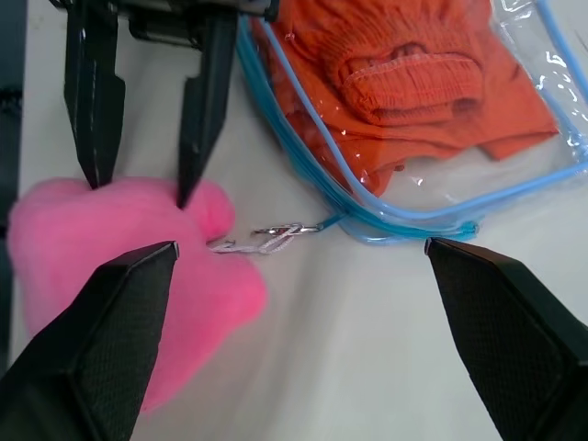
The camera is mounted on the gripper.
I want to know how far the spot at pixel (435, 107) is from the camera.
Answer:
~204 mm.
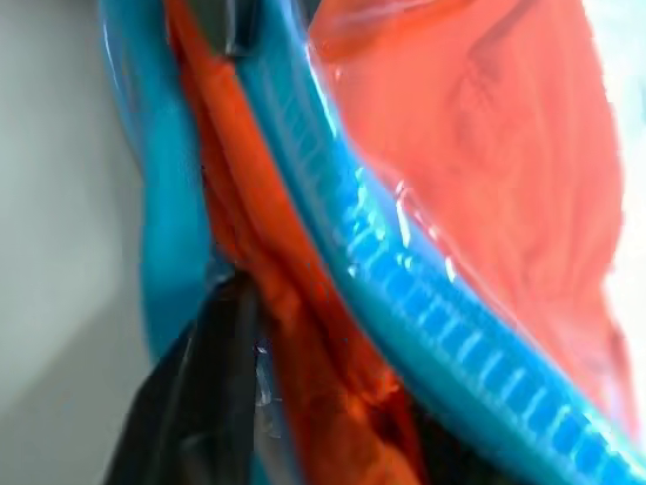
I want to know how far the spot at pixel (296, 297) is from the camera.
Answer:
~86 mm.
